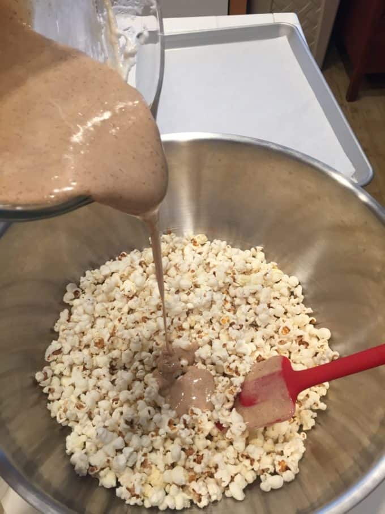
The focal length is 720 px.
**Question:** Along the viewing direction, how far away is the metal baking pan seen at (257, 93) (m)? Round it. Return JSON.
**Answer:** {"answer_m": 1.13}

